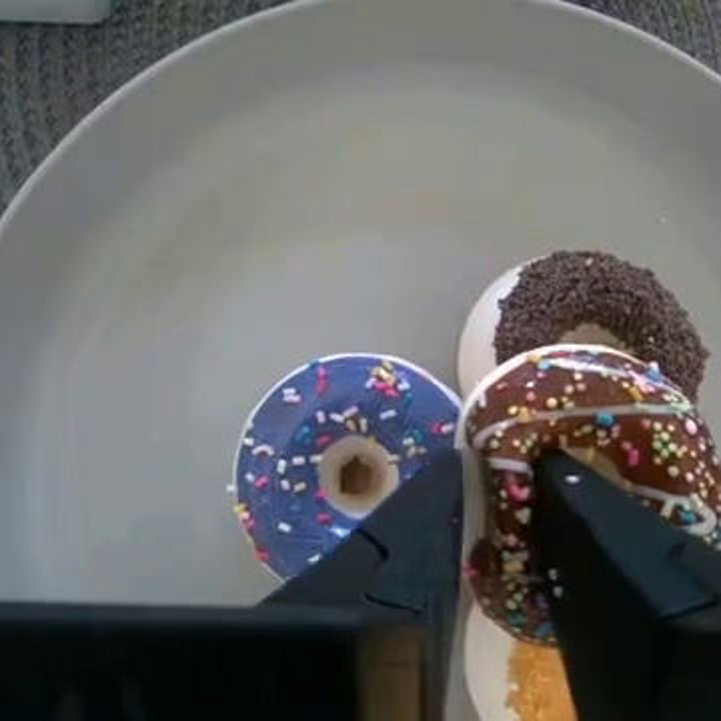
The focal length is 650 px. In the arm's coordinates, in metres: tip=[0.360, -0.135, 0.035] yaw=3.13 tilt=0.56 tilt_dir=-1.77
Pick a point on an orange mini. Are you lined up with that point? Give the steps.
Orange mini: pixel (535, 687)
Spot straight below the gripper: (480, 481)
Error right in the picture ≈ 0.010 m
Error up in the picture ≈ -0.035 m
Picture right, in the arm's axes = (cos(yaw), sin(yaw)) = (cos(3.13), sin(3.13)) = (-1.000, 0.012)
Picture up, in the arm's axes = (-sin(yaw), cos(yaw)) = (-0.012, -1.000)
Move = error right * picture right + error up * picture up = 0.010 * (-1.000, 0.012) + (-0.035) * (-0.012, -1.000) = (-0.010, 0.035) m
New position = tip + move = (0.360, -0.135) + (-0.010, 0.035) = (0.350, -0.100) m
Distance to move = sqrt((-0.010)^2 + 0.035^2) = 0.036 m
Lined up (within 0.02 m)? 0.036 >= 0.02, so no
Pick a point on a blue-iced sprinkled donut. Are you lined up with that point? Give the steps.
Blue-iced sprinkled donut: pixel (339, 459)
Spot straight below the gripper: (480, 481)
Error right in the picture ≈ -0.024 m
Error up in the picture ≈ 0.005 m
Picture right, in the arm's axes = (cos(yaw), sin(yaw)) = (cos(3.13), sin(3.13)) = (-1.000, 0.012)
Picture up, in the arm's axes = (-sin(yaw), cos(yaw)) = (-0.012, -1.000)
Move = error right * picture right + error up * picture up = -0.024 * (-1.000, 0.012) + 0.005 * (-0.012, -1.000) = (0.024, -0.005) m
New position = tip + move = (0.360, -0.135) + (0.024, -0.005) = (0.384, -0.140) m
Distance to move = sqrt(0.024^2 + (-0.005)^2) = 0.025 m
Lined up (within 0.02 m)? 0.025 >= 0.02, so no
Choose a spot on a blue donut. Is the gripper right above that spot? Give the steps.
Blue donut: pixel (291, 471)
Spot straight below the gripper: (480, 481)
Error right in the picture ≈ -0.033 m
Error up in the picture ≈ 0.002 m
Picture right, in the arm's axes = (cos(yaw), sin(yaw)) = (cos(3.13), sin(3.13)) = (-1.000, 0.012)
Picture up, in the arm's axes = (-sin(yaw), cos(yaw)) = (-0.012, -1.000)
Move = error right * picture right + error up * picture up = -0.033 * (-1.000, 0.012) + 0.002 * (-0.012, -1.000) = (0.033, -0.002) m
New position = tip + move = (0.360, -0.135) + (0.033, -0.002) = (0.393, -0.137) m
Distance to move = sqrt(0.033^2 + (-0.002)^2) = 0.033 m
Lined up (within 0.02 m)? 0.033 >= 0.02, so no
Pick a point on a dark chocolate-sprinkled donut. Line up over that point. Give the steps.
Dark chocolate-sprinkled donut: pixel (599, 315)
Spot straight below the gripper: (480, 481)
Error right in the picture ≈ 0.027 m
Error up in the picture ≈ 0.032 m
Picture right, in the arm's axes = (cos(yaw), sin(yaw)) = (cos(3.13), sin(3.13)) = (-1.000, 0.012)
Picture up, in the arm's axes = (-sin(yaw), cos(yaw)) = (-0.012, -1.000)
Move = error right * picture right + error up * picture up = 0.027 * (-1.000, 0.012) + 0.032 * (-0.012, -1.000) = (-0.027, -0.032) m
New position = tip + move = (0.360, -0.135) + (-0.027, -0.032) = (0.333, -0.167) m
Distance to move = sqrt((-0.027)^2 + (-0.032)^2) = 0.042 m
Lined up before moving (within 0.02 m)? 0.042 >= 0.02, so no
